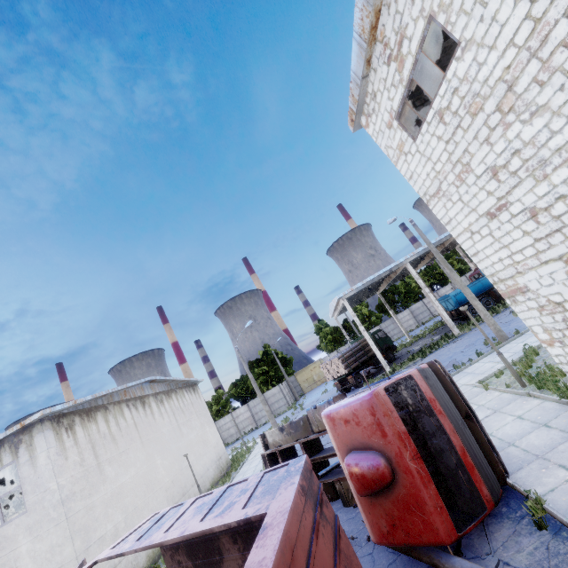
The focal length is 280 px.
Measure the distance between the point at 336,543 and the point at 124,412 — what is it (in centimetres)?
1684

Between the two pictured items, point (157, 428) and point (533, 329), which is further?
point (157, 428)

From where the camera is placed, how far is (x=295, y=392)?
151ft

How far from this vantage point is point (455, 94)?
660cm

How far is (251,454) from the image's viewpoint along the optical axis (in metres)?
25.5

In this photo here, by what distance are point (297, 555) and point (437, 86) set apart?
540 inches

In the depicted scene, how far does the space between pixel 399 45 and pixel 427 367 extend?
8.23 metres

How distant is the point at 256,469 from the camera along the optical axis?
64.8 ft

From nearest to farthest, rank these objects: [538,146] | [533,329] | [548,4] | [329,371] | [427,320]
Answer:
[548,4], [538,146], [533,329], [329,371], [427,320]

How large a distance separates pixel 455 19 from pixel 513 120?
235 centimetres

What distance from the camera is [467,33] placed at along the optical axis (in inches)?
224

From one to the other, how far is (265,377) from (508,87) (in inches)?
1755

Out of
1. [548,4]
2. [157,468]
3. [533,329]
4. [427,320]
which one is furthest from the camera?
[427,320]

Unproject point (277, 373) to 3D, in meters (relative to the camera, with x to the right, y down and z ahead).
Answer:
(-1.10, 14.76, 47.00)

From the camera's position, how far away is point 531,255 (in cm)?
701

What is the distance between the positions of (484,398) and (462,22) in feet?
38.3

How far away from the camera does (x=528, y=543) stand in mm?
4902

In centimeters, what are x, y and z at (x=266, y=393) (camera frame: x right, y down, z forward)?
(-260, 1647, 4269)

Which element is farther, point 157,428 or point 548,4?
point 157,428

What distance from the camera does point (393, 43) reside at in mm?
7438

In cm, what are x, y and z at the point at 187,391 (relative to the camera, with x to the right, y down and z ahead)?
(-853, 956, 2517)

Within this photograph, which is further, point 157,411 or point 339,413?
point 157,411

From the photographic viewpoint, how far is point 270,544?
9.12 ft
